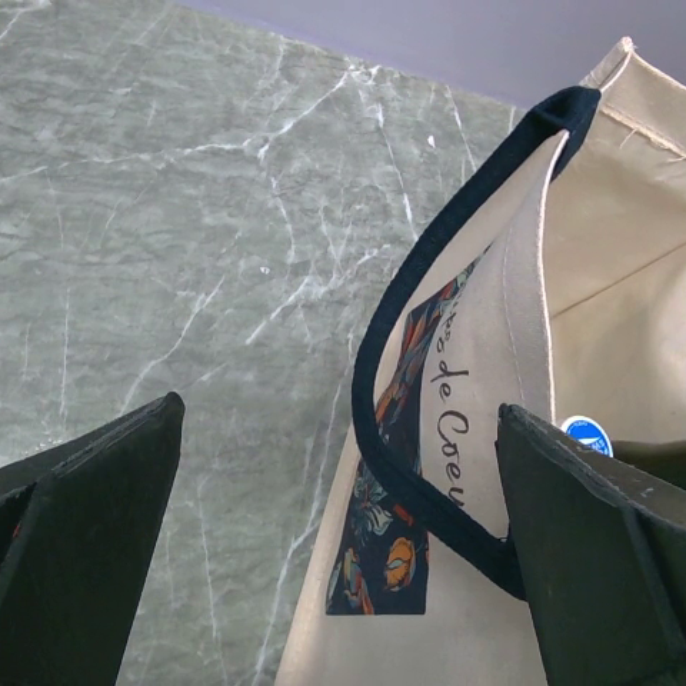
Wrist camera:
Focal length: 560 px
Want the canvas bag @ (633, 293) farther from the image centre? Push it from which side, left or right?
Options: right | left
left
If you faced the camera, which of your ears, left or right, would be farther from the canvas bag @ (633, 293)?
Options: left | right
right
